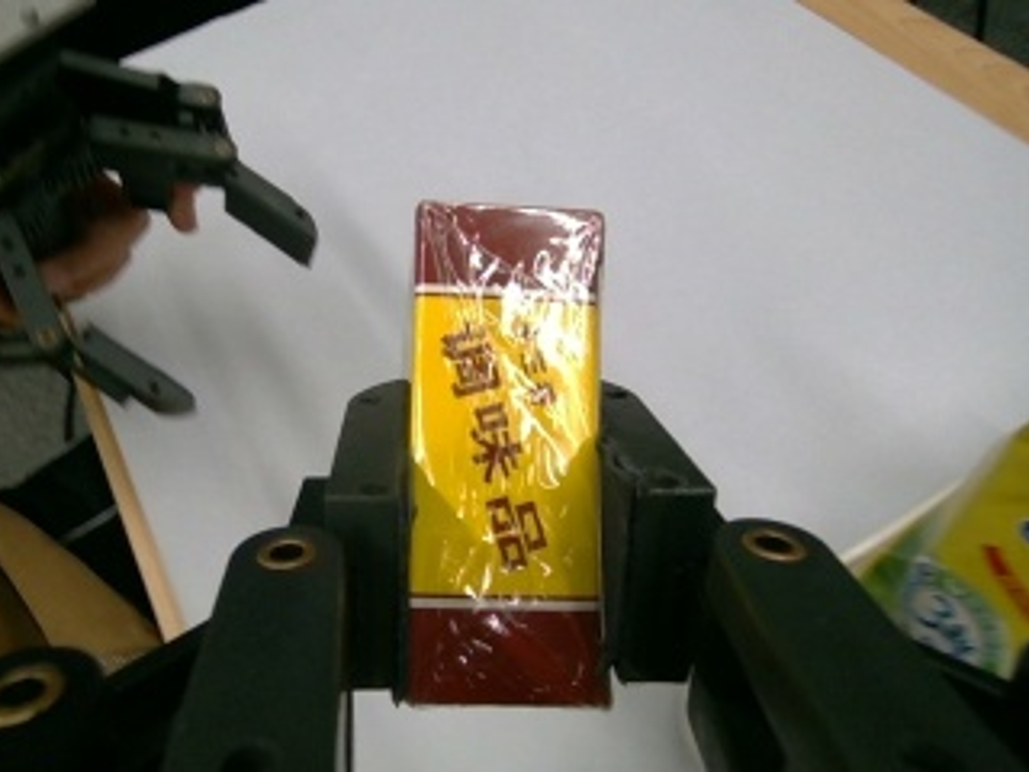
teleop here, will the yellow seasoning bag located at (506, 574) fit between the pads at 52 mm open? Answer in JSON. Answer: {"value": true}
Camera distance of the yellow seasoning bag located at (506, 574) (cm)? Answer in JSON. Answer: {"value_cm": 9}
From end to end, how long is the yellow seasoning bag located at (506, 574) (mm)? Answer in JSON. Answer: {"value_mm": 62}
